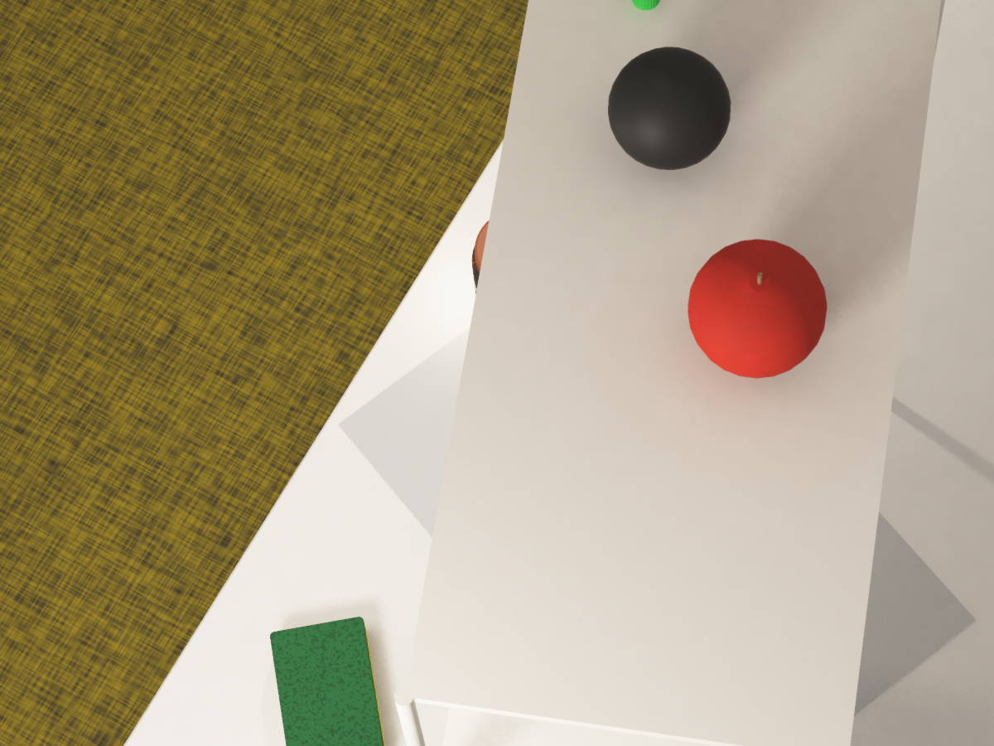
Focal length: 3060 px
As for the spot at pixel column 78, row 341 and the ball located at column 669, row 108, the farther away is the spot at pixel column 78, row 341.
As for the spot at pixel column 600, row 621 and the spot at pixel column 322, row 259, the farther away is the spot at pixel column 322, row 259.
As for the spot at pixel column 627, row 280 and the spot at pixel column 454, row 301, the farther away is the spot at pixel column 454, row 301.
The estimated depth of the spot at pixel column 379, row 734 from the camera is 7.4 feet.
